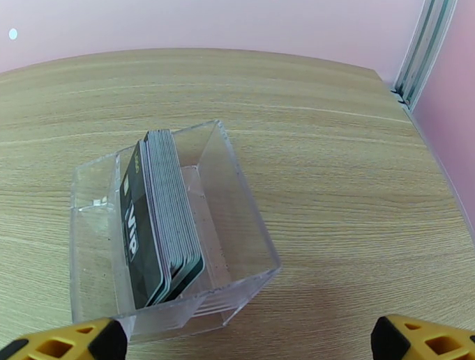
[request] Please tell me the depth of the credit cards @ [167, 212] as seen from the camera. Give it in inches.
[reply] Around 5.1 inches.
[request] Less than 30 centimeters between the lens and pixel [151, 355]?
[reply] yep
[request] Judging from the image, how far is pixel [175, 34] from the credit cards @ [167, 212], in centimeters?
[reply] Close to 34.0 centimeters.
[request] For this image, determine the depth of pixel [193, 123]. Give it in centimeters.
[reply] Maybe 27.8 centimeters.
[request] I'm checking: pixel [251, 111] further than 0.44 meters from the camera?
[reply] nope
